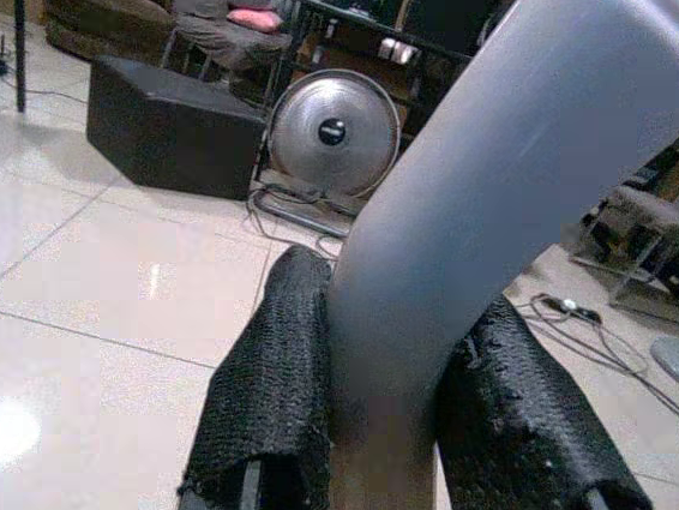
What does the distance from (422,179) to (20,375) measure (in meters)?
0.92

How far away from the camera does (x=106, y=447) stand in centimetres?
73.9

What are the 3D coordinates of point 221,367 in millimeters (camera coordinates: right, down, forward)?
(-15, 15, 63)

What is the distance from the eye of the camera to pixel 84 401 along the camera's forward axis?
788 millimetres

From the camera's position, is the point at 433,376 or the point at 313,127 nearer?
the point at 433,376

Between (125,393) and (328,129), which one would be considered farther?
(328,129)

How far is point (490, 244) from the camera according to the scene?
0.06m

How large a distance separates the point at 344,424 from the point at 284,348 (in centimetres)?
2.3

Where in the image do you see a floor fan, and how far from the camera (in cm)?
[334, 135], 144.9 cm

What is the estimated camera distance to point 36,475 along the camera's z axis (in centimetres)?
67.3

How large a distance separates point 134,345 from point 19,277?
287 millimetres

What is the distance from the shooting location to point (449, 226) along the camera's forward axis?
0.06 meters

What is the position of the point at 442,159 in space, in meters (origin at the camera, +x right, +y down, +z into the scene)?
(0.013, -0.012, 0.062)

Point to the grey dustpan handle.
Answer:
(510, 160)

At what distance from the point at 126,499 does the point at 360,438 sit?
74.9 centimetres

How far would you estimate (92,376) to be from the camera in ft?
2.72

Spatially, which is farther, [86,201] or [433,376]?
[86,201]

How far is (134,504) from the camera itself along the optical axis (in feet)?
2.25

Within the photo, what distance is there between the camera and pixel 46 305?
3.035 ft
